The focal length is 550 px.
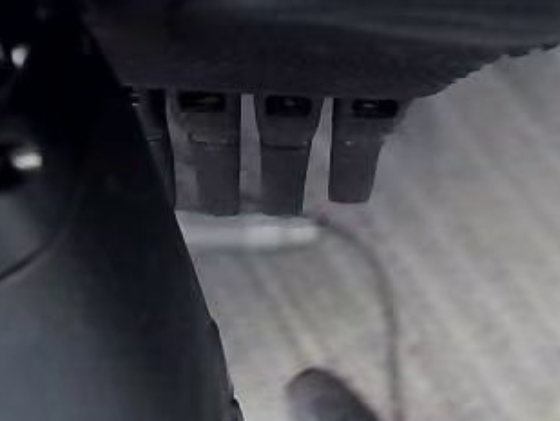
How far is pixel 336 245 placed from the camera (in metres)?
0.610

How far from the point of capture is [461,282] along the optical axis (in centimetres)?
58.8

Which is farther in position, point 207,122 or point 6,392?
point 207,122

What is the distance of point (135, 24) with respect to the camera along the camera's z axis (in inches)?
2.39

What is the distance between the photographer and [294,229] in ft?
2.027

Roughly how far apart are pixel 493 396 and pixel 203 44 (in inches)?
23.25

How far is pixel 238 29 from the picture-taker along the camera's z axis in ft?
0.204

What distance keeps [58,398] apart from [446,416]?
588mm

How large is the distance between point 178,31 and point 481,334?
0.581 m

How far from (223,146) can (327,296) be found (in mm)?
490

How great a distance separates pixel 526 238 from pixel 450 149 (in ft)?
0.411

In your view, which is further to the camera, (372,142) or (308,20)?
(372,142)

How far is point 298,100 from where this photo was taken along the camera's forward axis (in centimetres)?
11.3

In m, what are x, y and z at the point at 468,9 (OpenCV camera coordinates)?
(0.020, -0.021, 0.058)

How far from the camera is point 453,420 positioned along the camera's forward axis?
56.6 cm

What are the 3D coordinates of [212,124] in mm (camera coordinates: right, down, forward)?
(-14, -18, 113)

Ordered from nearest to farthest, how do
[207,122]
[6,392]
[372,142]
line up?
[6,392], [207,122], [372,142]

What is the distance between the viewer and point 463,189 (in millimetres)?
603

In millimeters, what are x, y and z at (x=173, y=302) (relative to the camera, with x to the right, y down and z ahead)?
(-13, 11, 64)

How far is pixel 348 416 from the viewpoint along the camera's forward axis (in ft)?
1.895

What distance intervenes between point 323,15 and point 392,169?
57.1 centimetres

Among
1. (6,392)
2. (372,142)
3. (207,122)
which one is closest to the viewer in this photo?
(6,392)

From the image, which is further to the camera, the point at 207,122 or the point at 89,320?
the point at 207,122
